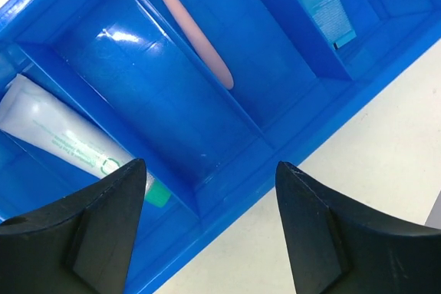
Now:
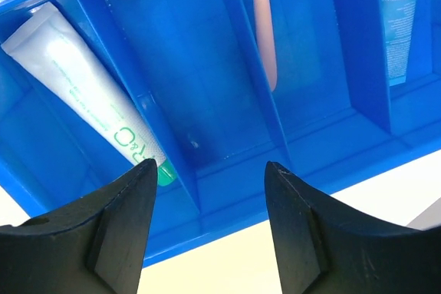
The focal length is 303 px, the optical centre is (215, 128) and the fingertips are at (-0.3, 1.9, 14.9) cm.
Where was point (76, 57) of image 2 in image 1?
[50, 111]
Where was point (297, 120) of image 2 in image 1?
[272, 107]
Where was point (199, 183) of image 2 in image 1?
[197, 196]
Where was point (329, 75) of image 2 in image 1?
[282, 56]
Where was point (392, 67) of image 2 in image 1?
[334, 26]
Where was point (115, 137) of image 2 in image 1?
[101, 170]
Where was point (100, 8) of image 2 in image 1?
[60, 65]
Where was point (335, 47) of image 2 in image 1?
[275, 30]
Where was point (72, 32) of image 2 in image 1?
[42, 92]
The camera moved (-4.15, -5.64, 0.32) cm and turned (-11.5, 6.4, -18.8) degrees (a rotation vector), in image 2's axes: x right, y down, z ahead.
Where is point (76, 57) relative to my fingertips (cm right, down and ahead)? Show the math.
Match in image 1: (50, 111)
Lens distortion: small
Corrected for the turn = (50, 111) rotated by (11.5, -6.4, 18.8) degrees = (20, -20)
Parallax in y = -20 - 57 = -77 px
Pixels from centre = -20 - 128 = -148 px
Depth = (focal length * move down - pixels from centre * move ahead) / parallax = (303 * (-5.64) - (-148) * 0.32) / (-77) = (-1708.92 - (-47.36)) / (-77) = -1661.56 / (-77) = 21.6 cm
Right of the camera = (x - centre x) * depth / focal length = (76 - 215) * 21.6 / 303 = -9.9 cm
Down from the camera = (y - centre y) * depth / focal length = (57 - 128) * 21.6 / 303 = -5.1 cm
Offset = (right, down, depth) - fingertips = (-9.9, -5.1, 21.6) - (-0.3, 1.9, 14.9) = (-9.6, -7.0, 6.7) cm
Between the fingers? no
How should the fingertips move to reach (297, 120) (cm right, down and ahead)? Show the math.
Match in image 1: (272, 107)
Lens distortion: small
Corrected for the turn = (272, 107) rotated by (11.5, -6.4, 18.8) degrees = (253, 61)
Parallax in y = 61 - 120 = -59 px
Pixels from centre = 61 - 128 = -67 px
Depth = (focal length * move down - pixels from centre * move ahead) / parallax = (303 * (-5.64) - (-67) * 0.32) / (-59) = (-1708.92 - (-21.44)) / (-59) = -1687.48 / (-59) = 28.6 cm
Right of the camera = (x - centre x) * depth / focal length = (297 - 215) * 28.6 / 303 = 7.7 cm
Down from the camera = (y - centre y) * depth / focal length = (120 - 128) * 28.6 / 303 = -0.8 cm
Offset = (right, down, depth) - fingertips = (7.7, -0.8, 28.6) - (-0.3, 1.9, 14.9) = (8.0, -2.7, 13.7) cm
Between the fingers? no
